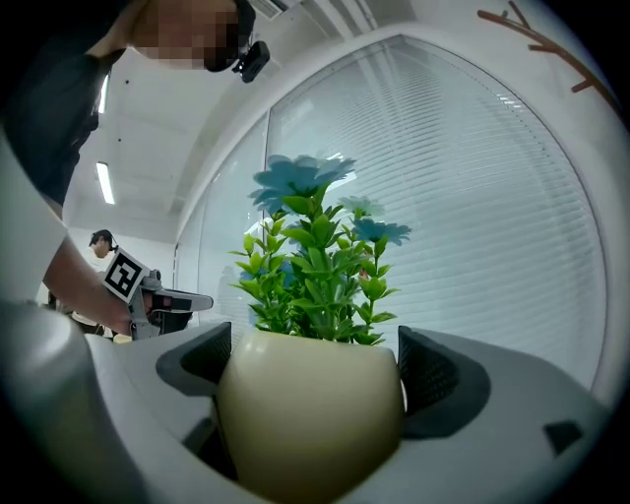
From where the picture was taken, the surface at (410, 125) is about 283 mm away.
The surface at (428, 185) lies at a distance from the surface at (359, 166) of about 185 mm.
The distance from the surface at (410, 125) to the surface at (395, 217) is 270 mm.
